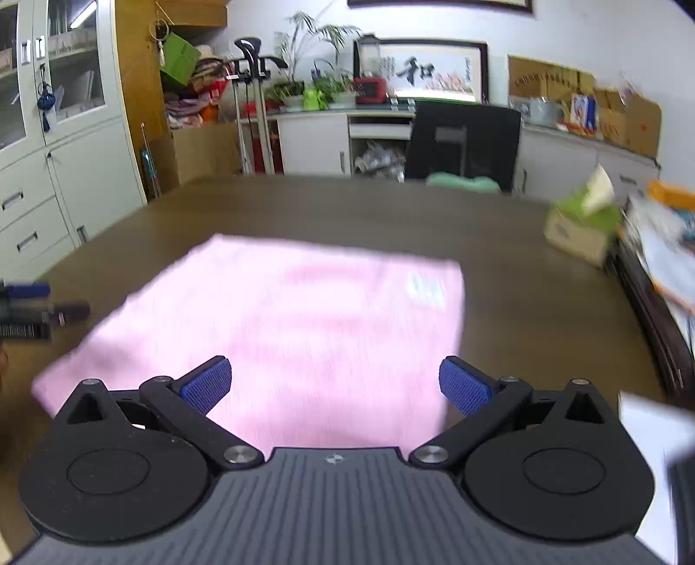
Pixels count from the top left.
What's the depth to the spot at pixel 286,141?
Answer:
approximately 165.5 centimeters
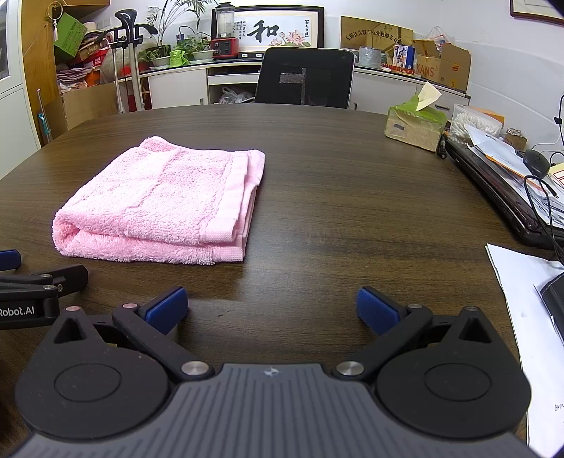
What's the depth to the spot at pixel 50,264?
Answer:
approximately 16.7 centimeters
